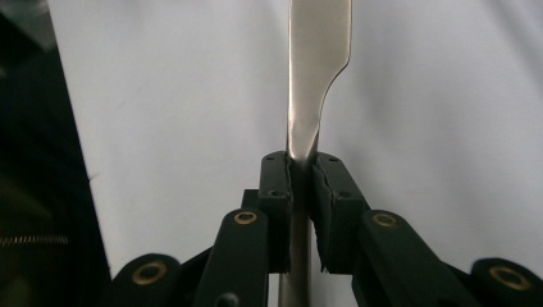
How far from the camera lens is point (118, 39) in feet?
0.563

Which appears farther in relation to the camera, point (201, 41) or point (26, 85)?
point (26, 85)

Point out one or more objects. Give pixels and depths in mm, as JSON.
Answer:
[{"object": "knife", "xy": [316, 63], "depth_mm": 91}]

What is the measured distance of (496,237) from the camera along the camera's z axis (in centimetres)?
12.1

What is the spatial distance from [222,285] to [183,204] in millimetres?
104

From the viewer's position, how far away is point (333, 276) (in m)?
0.109

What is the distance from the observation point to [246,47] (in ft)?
0.515

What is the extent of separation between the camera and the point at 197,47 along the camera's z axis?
0.530ft

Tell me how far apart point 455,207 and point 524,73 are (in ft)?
0.239

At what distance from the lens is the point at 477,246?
122 mm

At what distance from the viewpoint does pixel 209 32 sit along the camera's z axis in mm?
162

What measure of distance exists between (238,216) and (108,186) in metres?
0.118

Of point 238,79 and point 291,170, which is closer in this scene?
point 291,170

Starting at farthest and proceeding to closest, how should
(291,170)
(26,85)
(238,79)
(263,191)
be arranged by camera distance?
(26,85) > (238,79) > (291,170) > (263,191)

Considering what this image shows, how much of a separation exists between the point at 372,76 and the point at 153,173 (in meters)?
0.127

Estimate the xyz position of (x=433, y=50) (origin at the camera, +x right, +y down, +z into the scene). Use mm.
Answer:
(82, -52, 140)

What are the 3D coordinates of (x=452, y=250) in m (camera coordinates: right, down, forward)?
(0.081, 0.043, 0.123)

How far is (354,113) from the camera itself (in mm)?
141
